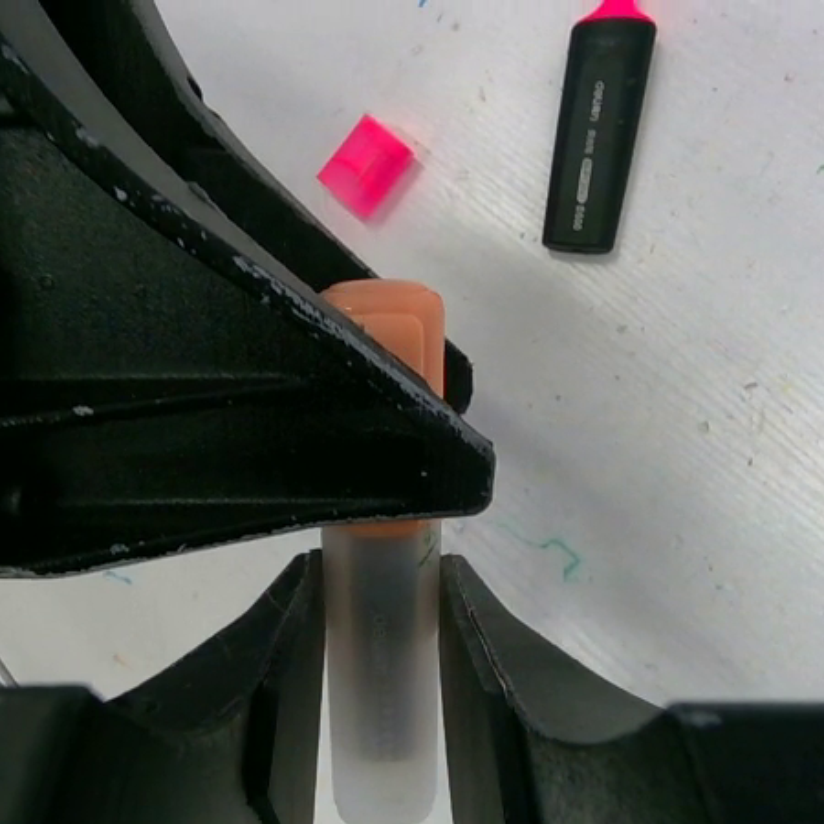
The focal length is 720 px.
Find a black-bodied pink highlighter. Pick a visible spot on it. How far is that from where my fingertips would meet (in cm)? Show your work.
Where the fingertips would meet: at (381, 537), depth ≈ 14.9 cm
Black-bodied pink highlighter: at (612, 46), depth ≈ 23.0 cm
Ahead = object depth − fingertip depth = 23.0 − 14.9 = 8.1 cm
Right of the fingertips ≈ 7.4 cm
Down from the fingertips ≈ -14.8 cm
Distance = √(ahead² + right² + down²) = √(8.1² + 7.4² + (-14.8)²) = 18.4 cm
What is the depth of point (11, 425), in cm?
9.8
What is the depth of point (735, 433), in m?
0.23
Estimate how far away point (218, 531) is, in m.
0.11
